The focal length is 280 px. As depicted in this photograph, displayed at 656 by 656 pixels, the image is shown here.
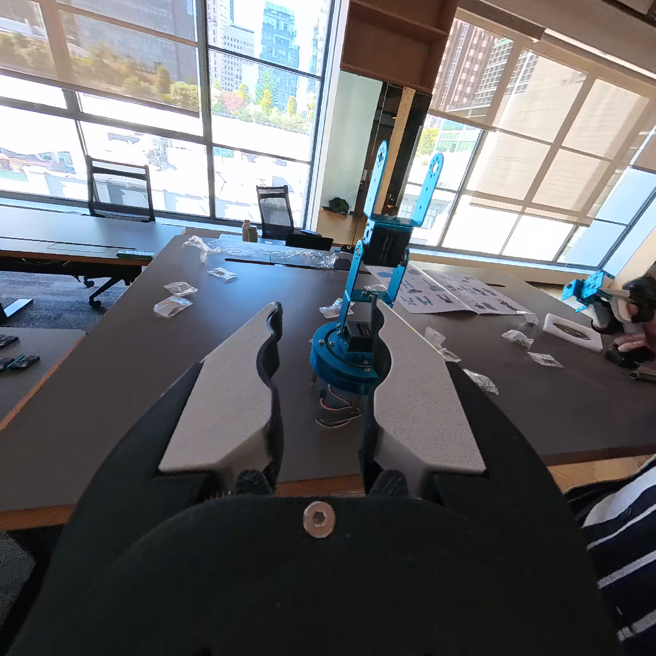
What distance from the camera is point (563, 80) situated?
10.849 ft

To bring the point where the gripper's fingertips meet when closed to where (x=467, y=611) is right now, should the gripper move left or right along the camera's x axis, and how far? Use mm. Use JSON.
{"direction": "right", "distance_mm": 21}

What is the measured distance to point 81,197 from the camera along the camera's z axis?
10.174 feet

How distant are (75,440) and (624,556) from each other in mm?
509

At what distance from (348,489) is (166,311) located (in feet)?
1.323

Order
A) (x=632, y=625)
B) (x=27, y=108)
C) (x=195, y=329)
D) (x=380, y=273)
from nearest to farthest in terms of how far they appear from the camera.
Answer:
(x=632, y=625) → (x=195, y=329) → (x=380, y=273) → (x=27, y=108)

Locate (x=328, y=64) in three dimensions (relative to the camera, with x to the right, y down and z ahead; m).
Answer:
(0.009, -2.707, 2.823)

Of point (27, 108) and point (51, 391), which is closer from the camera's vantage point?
point (51, 391)

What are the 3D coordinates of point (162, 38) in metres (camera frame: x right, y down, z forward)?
(-1.539, -2.686, 2.553)

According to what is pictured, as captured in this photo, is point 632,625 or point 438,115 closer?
point 632,625

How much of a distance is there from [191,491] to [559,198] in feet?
19.203

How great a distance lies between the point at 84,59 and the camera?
253.2 cm

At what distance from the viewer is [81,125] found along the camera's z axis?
109.19 inches

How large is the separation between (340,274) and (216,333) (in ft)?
1.372

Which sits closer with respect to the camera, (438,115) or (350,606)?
(350,606)

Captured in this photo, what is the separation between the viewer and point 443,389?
0.082 meters

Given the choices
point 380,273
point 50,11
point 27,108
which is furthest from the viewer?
point 27,108

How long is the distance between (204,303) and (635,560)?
61.8cm

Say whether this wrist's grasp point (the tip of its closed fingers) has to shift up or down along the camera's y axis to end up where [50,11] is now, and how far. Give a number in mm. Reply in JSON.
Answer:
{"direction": "up", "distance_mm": 2673}

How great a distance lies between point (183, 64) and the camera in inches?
105.52

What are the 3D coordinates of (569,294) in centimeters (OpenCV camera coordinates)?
(44.8, -6.2, 51.2)

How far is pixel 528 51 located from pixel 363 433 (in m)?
4.749

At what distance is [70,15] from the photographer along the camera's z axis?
2.374 metres

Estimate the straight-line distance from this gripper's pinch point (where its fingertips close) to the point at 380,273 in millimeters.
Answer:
718

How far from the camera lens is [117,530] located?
0.052 m

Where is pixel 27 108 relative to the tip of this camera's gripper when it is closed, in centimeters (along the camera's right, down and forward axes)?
(-287.0, -208.6, 247.6)

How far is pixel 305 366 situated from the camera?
1.383 ft
